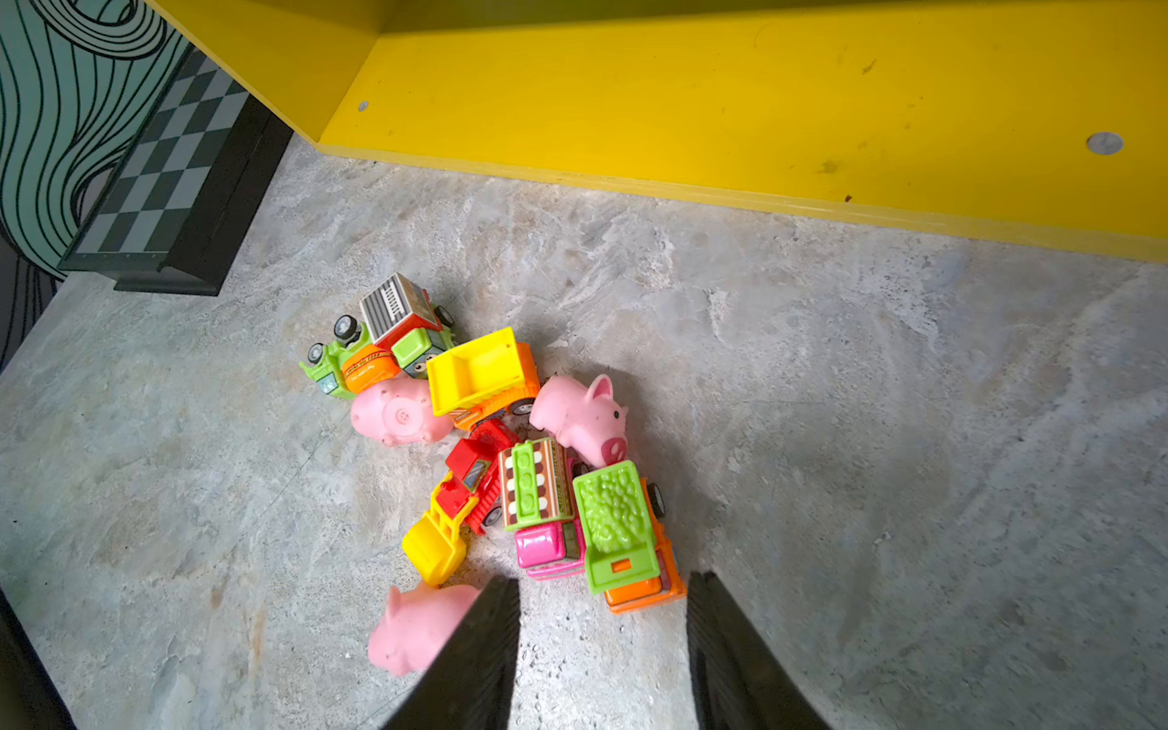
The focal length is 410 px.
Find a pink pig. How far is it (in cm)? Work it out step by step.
Position in the image: (578, 414)
Opposite edges: (545, 384), (624, 437)
Apparent size = sqrt((624 - 545)^2 + (437 - 384)^2) = 95 px
Real size: about 3.9 cm
Depth = focal length * real size / apparent size = 410 * 3.9 / 95 = 16.8 cm
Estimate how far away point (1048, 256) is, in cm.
15.0
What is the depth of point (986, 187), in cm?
15.4
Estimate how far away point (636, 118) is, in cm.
21.9
